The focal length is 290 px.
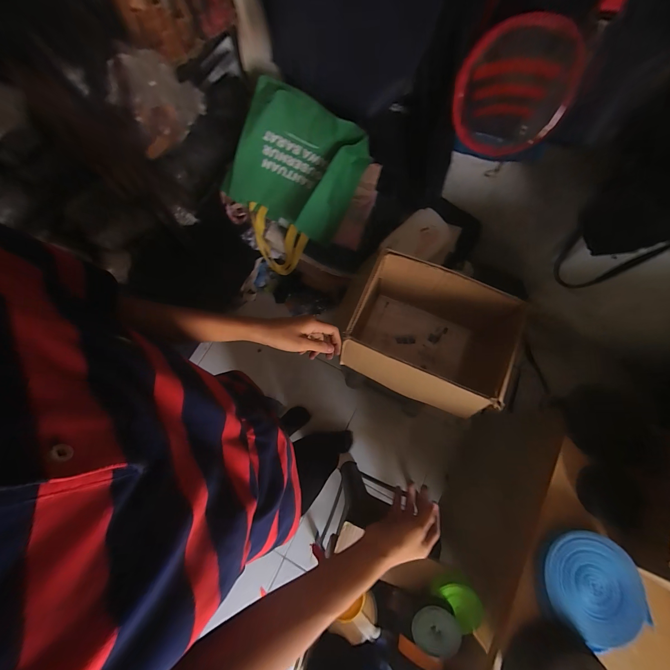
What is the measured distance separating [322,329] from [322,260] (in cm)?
67.3

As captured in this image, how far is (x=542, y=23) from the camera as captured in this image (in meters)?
0.491

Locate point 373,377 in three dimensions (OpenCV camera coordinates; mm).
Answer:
(103, 112, 769)

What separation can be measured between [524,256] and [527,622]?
1052 mm

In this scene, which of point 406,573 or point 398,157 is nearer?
point 406,573

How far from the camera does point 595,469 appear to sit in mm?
582

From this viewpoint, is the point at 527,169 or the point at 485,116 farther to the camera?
the point at 527,169

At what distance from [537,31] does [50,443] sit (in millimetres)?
848

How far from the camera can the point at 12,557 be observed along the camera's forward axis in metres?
0.131

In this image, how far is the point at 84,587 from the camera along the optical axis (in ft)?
0.478

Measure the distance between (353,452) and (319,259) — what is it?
863 millimetres

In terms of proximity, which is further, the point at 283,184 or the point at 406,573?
the point at 283,184

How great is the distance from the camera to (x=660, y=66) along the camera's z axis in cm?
51.8

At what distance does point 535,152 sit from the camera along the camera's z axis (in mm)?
700

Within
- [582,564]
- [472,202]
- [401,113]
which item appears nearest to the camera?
[582,564]

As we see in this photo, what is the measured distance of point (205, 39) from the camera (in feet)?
2.371

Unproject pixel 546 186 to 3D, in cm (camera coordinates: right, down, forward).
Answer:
(63.6, -44.7, 86.9)

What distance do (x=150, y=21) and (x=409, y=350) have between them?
1.040 metres

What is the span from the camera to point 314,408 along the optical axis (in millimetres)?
1891

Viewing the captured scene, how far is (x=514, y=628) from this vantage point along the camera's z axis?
521 mm

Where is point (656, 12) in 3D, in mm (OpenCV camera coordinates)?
(527, -527, 474)

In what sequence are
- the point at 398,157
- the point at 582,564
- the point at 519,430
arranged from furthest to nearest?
1. the point at 519,430
2. the point at 398,157
3. the point at 582,564

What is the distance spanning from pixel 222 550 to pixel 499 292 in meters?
0.741
